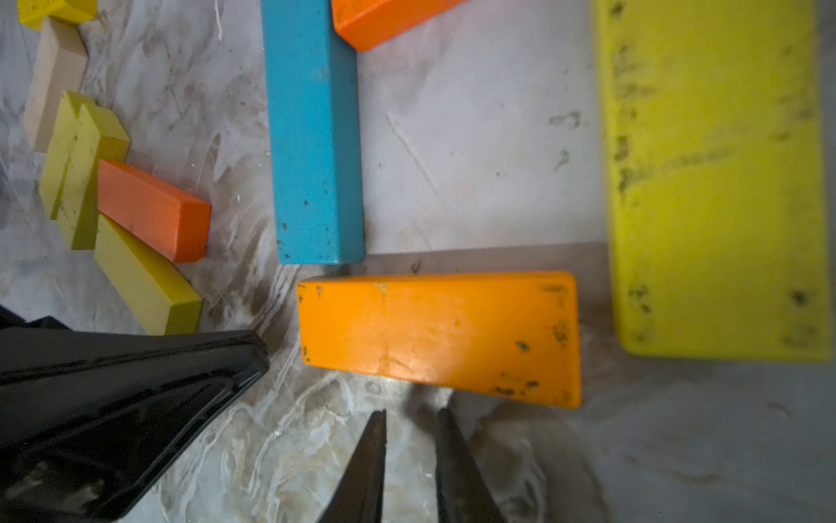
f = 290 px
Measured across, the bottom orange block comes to 3 centimetres.
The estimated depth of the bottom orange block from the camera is 8 centimetres.
